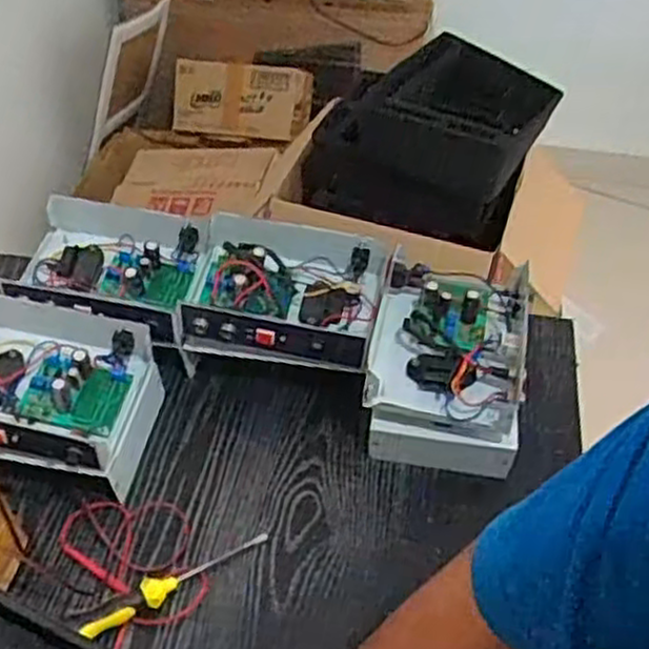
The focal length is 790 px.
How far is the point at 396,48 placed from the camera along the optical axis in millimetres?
2137

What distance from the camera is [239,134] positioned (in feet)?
6.643

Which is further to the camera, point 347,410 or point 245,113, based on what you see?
point 245,113

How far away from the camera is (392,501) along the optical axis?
81.7 cm

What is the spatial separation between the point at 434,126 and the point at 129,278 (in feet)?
1.513

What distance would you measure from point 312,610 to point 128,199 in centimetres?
118.4

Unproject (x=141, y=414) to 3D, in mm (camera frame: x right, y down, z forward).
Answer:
(-192, 95, 826)

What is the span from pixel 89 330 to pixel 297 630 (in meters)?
0.367

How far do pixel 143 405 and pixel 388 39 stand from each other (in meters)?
1.566

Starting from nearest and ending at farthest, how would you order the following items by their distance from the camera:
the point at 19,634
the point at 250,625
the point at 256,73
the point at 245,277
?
the point at 19,634 → the point at 250,625 → the point at 245,277 → the point at 256,73

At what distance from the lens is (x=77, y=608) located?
0.714m

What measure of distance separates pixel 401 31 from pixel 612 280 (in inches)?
33.31

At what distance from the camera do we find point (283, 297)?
34.12 inches

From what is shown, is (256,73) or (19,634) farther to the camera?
(256,73)

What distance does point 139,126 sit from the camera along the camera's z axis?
2071 millimetres

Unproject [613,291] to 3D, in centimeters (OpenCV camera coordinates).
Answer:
(72.7, -8.3, 203.8)

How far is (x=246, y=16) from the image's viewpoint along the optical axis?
2046mm

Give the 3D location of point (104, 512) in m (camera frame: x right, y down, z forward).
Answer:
(-0.219, 0.187, 0.784)

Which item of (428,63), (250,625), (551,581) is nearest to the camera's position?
(551,581)

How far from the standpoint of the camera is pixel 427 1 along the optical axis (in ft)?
6.614

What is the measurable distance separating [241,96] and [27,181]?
1.938 ft

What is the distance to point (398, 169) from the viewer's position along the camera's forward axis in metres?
1.149
